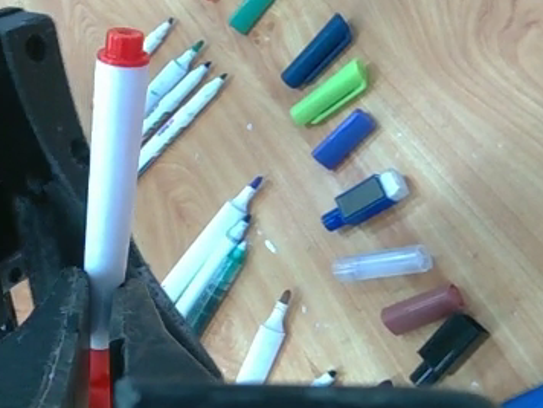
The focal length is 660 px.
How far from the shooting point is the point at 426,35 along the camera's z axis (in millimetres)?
317

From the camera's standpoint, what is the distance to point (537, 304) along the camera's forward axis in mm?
265

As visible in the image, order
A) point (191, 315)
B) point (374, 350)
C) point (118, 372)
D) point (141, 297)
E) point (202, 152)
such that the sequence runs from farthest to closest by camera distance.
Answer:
1. point (202, 152)
2. point (191, 315)
3. point (374, 350)
4. point (141, 297)
5. point (118, 372)

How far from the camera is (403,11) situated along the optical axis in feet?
1.074

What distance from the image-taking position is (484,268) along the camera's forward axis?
10.99 inches

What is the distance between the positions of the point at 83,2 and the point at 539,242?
38.2cm

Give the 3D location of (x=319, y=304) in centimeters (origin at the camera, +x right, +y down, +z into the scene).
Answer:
(2.1, 4.7, 31.8)

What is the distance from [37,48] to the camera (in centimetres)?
17.6

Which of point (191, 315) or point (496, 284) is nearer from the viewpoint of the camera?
point (496, 284)

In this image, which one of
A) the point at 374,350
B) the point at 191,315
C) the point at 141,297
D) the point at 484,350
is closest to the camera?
the point at 141,297

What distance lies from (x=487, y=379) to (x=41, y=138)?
192 millimetres

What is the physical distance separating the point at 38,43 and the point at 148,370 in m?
0.122

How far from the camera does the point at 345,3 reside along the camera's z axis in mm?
349

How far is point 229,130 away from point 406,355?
158 millimetres

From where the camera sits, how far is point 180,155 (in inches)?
15.63

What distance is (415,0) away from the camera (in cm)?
32.5

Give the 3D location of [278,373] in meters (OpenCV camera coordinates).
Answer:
(0.002, 0.082, 0.323)

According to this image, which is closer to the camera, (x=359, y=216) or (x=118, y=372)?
(x=118, y=372)

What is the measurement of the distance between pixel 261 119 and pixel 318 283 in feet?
0.320

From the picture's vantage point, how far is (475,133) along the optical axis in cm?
29.4

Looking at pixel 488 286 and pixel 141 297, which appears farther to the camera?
pixel 488 286

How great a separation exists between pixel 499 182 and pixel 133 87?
20.1 cm

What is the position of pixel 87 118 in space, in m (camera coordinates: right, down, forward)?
(-0.134, -0.063, 0.464)
